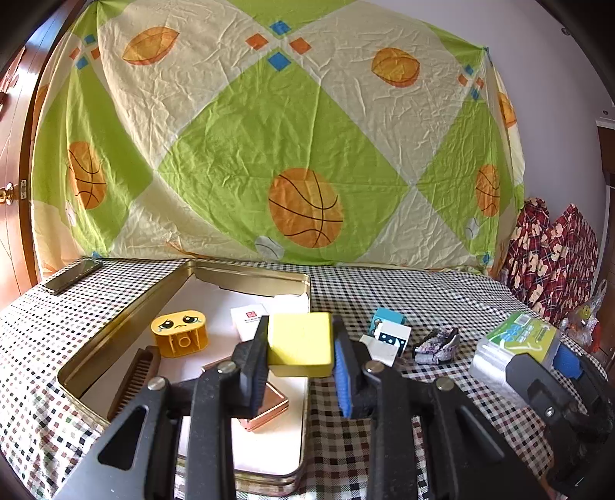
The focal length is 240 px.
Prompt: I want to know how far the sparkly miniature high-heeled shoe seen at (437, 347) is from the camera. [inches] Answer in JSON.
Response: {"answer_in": 9}

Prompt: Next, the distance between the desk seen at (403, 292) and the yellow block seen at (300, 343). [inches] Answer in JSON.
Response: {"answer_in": 16}

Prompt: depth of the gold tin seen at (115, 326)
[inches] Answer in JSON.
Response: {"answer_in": 7}

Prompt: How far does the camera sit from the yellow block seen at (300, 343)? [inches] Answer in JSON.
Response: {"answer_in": 4}

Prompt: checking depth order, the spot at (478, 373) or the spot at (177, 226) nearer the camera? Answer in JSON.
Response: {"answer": "spot at (478, 373)"}

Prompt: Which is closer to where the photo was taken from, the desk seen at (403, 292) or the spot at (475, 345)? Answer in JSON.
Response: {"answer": "spot at (475, 345)"}

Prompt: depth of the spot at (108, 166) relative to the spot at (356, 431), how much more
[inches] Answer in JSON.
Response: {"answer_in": 7}

